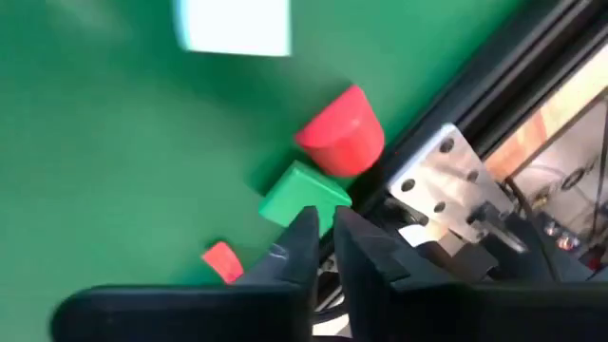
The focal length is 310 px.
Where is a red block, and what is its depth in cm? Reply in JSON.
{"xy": [340, 138], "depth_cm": 15.1}
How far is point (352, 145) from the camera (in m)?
0.16
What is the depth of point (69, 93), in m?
0.10
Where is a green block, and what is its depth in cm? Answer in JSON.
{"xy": [302, 189], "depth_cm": 16.4}
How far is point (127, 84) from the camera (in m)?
0.11
